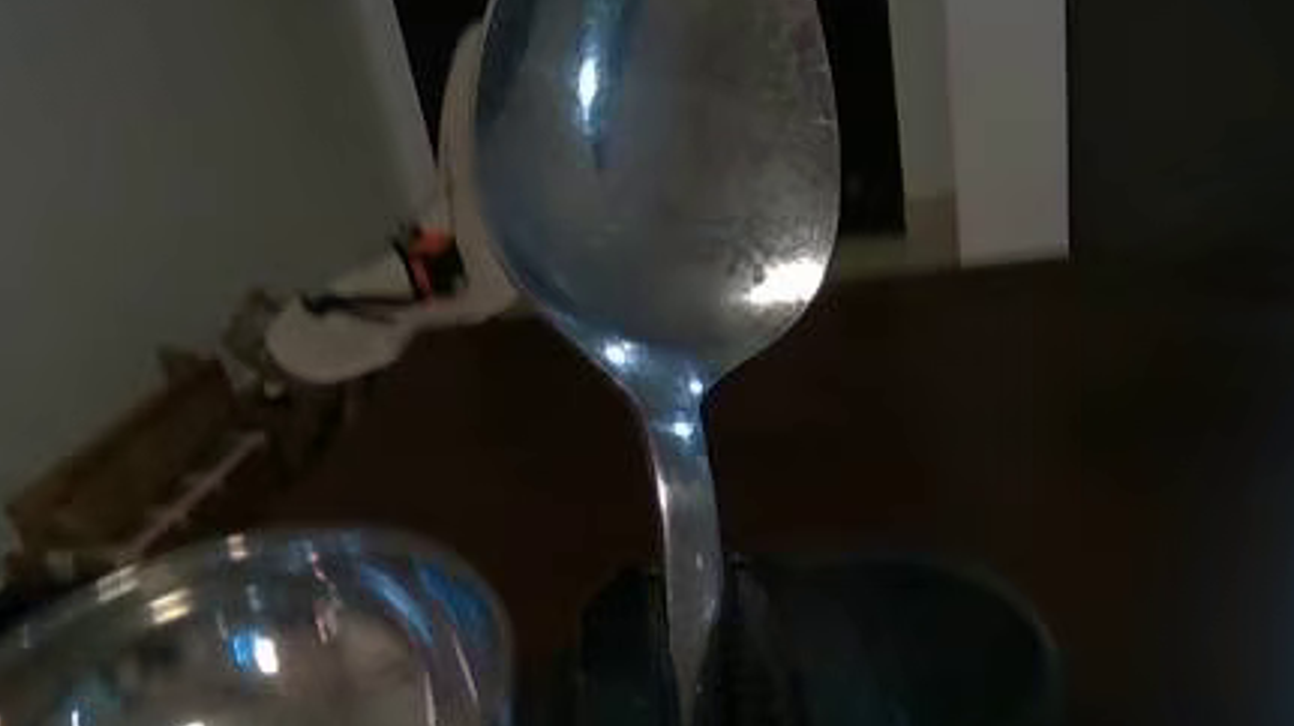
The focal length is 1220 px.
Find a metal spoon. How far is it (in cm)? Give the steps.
Location: (656, 133)
Opposite edges: (521, 290), (825, 260)
Size in the image = √((825 - 521)² + (290 - 260)²) = 305 px
Real size ≈ 3.2 cm
Depth = focal length × real size / size in the image = 1220 × 3.2 / 305 = 12.8 cm
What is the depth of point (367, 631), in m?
0.328
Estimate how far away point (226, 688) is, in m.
0.334
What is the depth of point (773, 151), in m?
0.126
